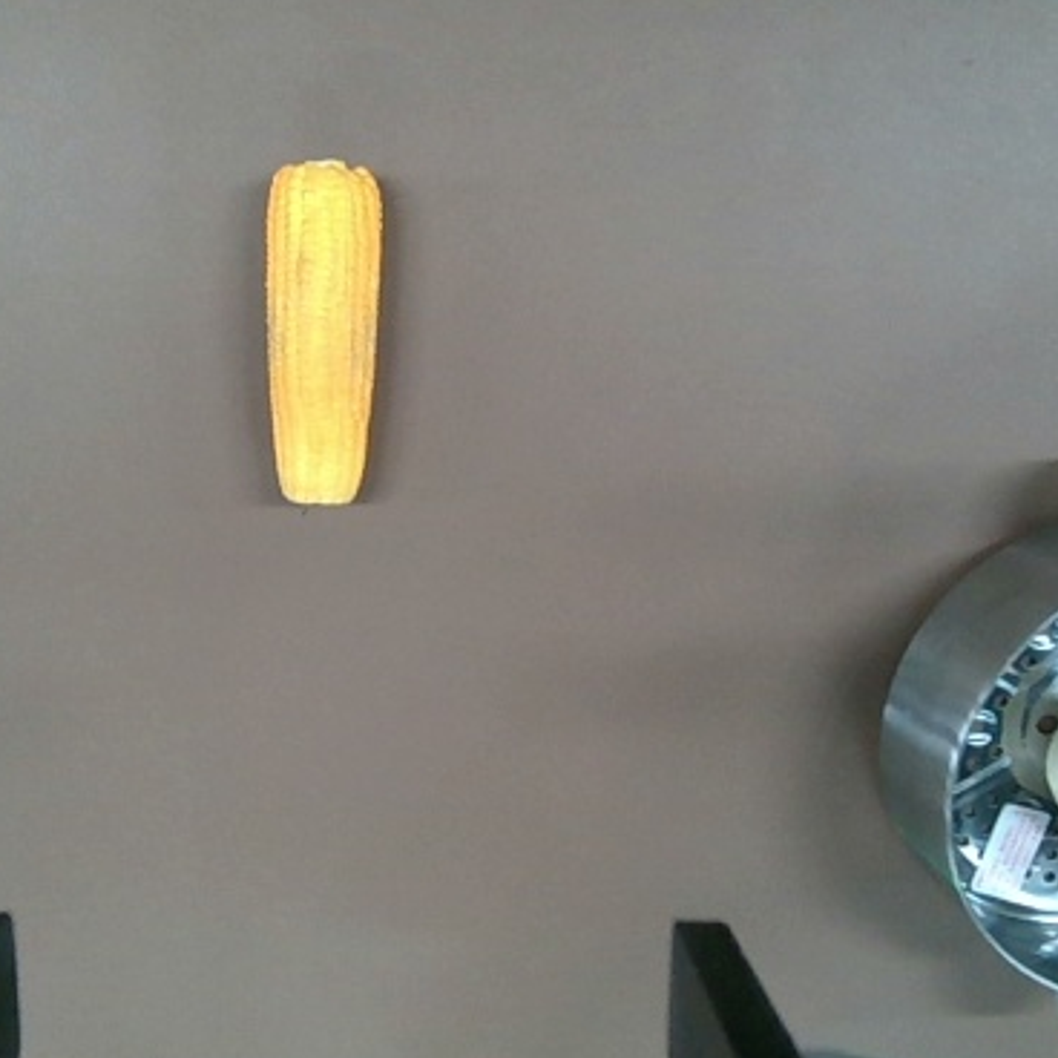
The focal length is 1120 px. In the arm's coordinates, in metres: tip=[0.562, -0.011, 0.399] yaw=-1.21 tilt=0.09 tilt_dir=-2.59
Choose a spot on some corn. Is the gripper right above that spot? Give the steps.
Corn: pixel (320, 205)
Where the gripper would land: (383, 496)
Offset right in the picture ≈ -0.025 m
Offset up in the picture ≈ 0.135 m
Picture right, in the arm's axes = (cos(yaw), sin(yaw)) = (cos(-1.21), sin(-1.21)) = (0.353, -0.936)
Picture up, in the arm's axes = (-sin(yaw), cos(yaw)) = (0.936, 0.353)
Move = offset right × picture right + offset up × picture up = -0.025 × (0.353, -0.936) + 0.135 × (0.936, 0.353) = (0.118, 0.071) m
Goal = tip + move = (0.562, -0.011) + (0.118, 0.071) = (0.680, 0.060) m
Distance to move = √(0.118² + 0.071²) = 0.138 m
Lined up (within 0.02 m)? 0.138 ≥ 0.02, so no
